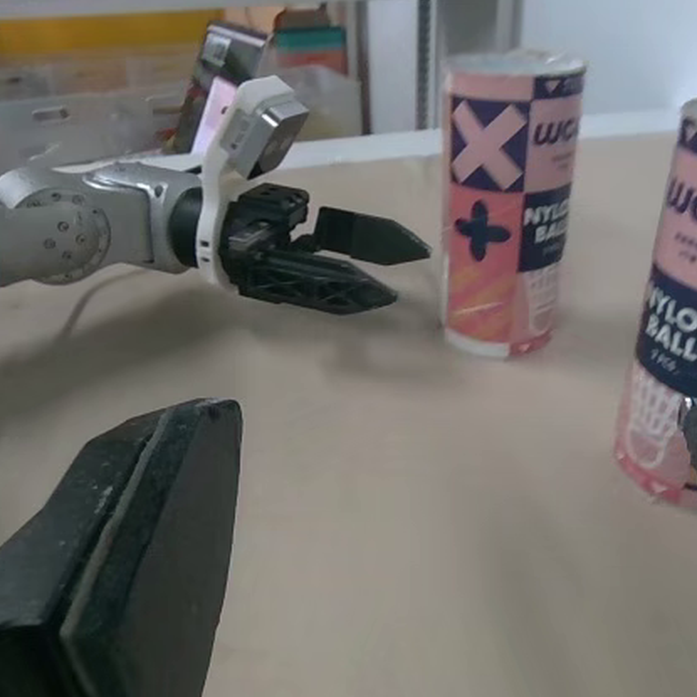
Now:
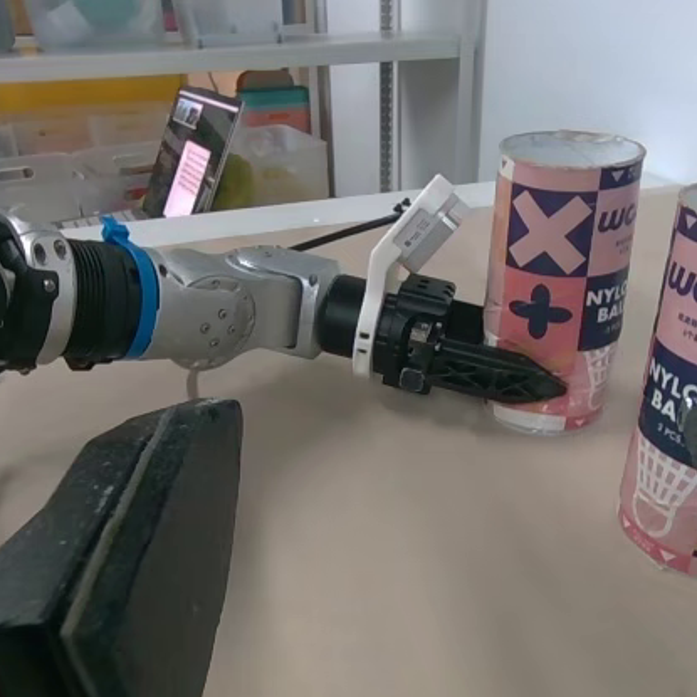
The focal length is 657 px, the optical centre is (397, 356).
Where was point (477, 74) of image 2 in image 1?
[517, 10]
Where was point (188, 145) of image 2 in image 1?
[216, 82]
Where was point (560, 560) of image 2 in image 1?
[548, 488]
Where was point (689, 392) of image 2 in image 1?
[684, 316]
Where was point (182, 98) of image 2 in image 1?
[211, 33]
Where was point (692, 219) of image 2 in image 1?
[692, 130]
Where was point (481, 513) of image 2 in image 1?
[473, 441]
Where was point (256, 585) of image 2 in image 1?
[243, 499]
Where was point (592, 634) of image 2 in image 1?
[571, 559]
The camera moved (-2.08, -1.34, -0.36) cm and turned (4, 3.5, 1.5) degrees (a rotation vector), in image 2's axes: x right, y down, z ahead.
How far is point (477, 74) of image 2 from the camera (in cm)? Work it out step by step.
Same point in image 1: (517, 10)
Lens distortion: small
Without the rotation = (517, 10) rotated by (-4, -3.5, -1.5) degrees = (465, 67)
Shift in x = 465 − 477 = -12 px
Pixels from centre = 465 − 397 = 68 px
Depth = (focal length × move right − pixels from centre × move ahead) ÷ shift = (657 × (-2.08) − 68 × (-0.36)) ÷ (-12) = (-1366.56 − (-24.48)) ÷ (-12) = -1342.08 ÷ (-12) = 111.8 cm
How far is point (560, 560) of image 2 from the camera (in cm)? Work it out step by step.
Same point in image 1: (548, 488)
Lens distortion: small
Without the rotation = (548, 488) rotated by (-4, -3.5, -1.5) degrees = (512, 531)
Shift in x = 512 − 560 = -48 px
Pixels from centre = 512 − 397 = 115 px
Depth = (focal length × move right − pixels from centre × move ahead) ÷ shift = (657 × (-2.08) − 115 × (-0.36)) ÷ (-48) = (-1366.56 − (-41.4)) ÷ (-48) = -1325.16 ÷ (-48) = 27.6 cm
